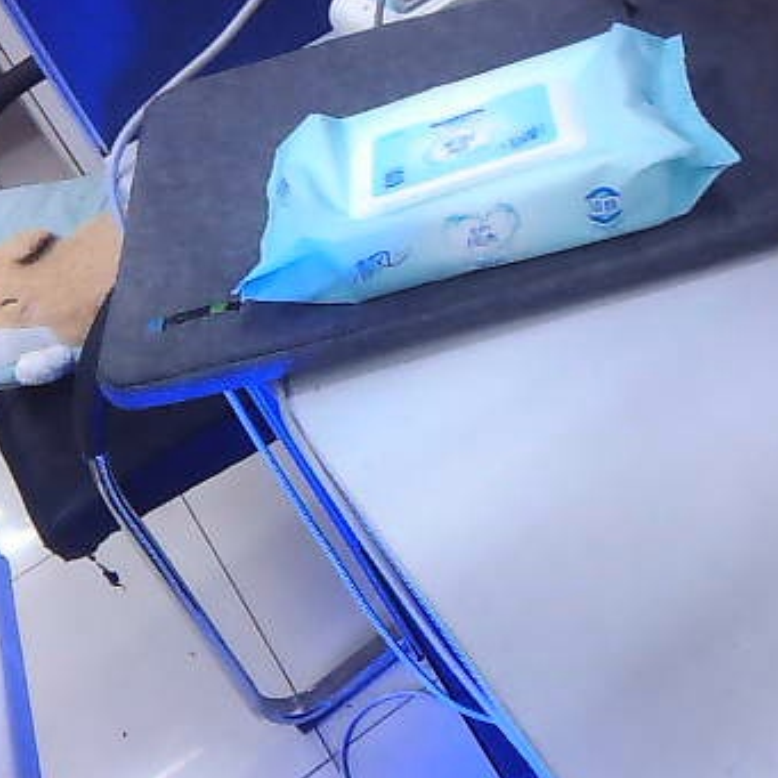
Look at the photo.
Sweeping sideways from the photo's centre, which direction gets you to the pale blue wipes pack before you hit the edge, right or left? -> right
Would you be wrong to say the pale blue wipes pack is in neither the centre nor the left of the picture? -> no
